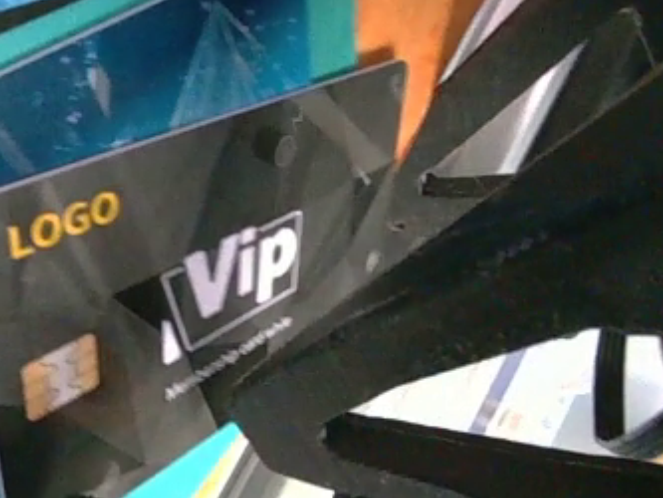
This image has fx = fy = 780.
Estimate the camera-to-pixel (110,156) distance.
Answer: 88 mm.
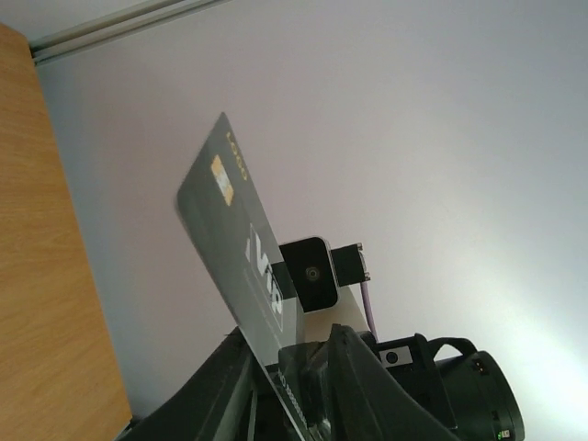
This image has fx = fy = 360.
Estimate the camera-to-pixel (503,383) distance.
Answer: 222 mm.
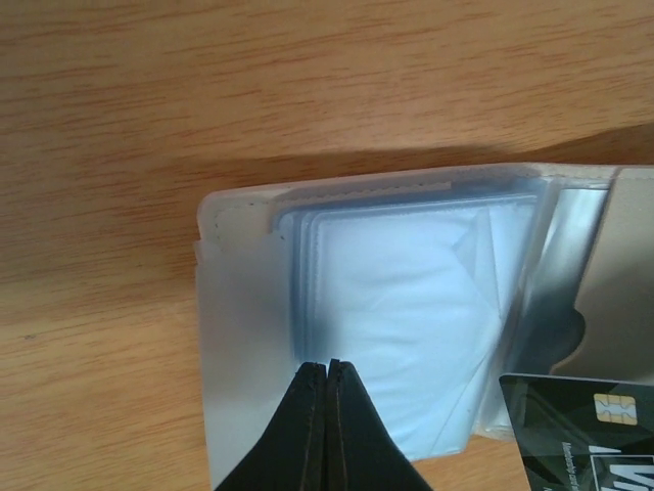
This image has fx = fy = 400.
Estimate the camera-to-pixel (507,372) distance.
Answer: 124 mm.
